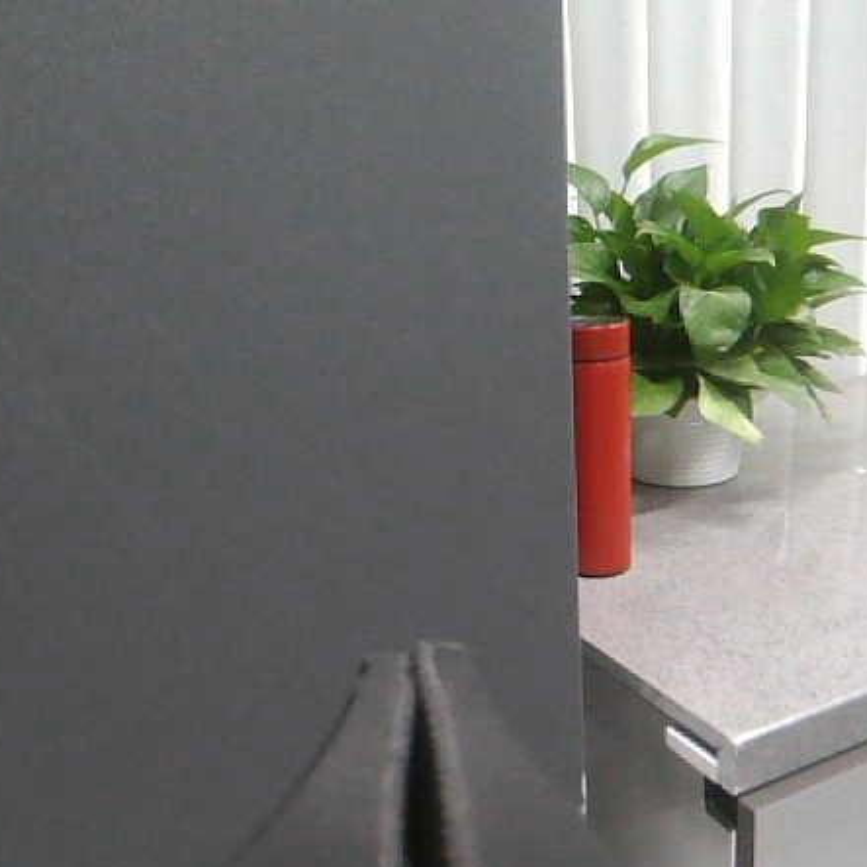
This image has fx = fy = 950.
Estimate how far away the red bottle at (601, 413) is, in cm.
81.6
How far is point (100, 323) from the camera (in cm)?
38.8
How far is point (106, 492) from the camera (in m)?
0.405
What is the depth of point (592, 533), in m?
0.816
